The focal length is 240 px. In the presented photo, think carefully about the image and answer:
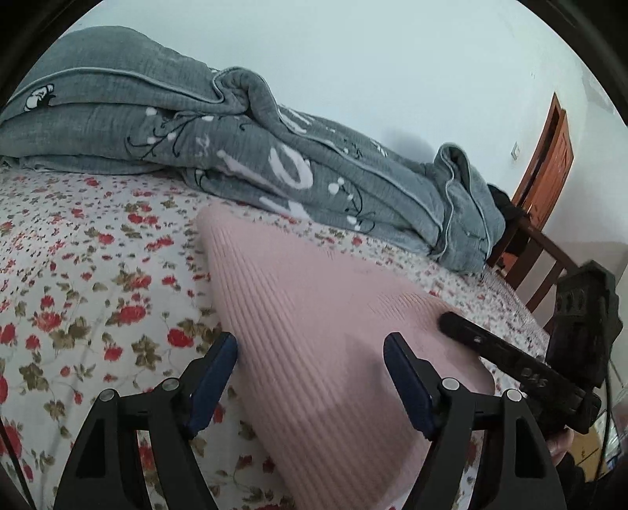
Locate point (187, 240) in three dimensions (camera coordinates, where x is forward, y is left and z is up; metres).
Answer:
(0.252, 0.142, 0.037)

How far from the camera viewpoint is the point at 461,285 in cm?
56.8

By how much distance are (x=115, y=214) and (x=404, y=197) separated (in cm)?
53.2

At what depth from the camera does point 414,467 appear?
74 millimetres

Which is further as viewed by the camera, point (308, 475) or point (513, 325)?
point (513, 325)

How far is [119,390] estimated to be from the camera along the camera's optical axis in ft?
0.311

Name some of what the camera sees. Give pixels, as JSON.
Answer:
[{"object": "flowered bedsheet", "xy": [79, 255]}]

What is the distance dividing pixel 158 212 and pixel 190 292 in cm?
16.3

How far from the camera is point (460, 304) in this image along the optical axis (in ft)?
1.437

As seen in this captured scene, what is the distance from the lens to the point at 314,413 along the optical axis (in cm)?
9.0

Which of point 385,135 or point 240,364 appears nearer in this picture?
point 240,364

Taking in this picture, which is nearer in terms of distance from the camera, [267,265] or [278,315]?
[278,315]

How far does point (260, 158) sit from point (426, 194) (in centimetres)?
42.2

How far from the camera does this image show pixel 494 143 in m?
0.853

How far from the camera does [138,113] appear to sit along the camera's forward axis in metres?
0.242

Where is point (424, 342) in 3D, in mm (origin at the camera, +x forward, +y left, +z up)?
(163, -86, -53)

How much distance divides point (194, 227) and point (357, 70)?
2.377ft

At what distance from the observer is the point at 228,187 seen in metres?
0.375
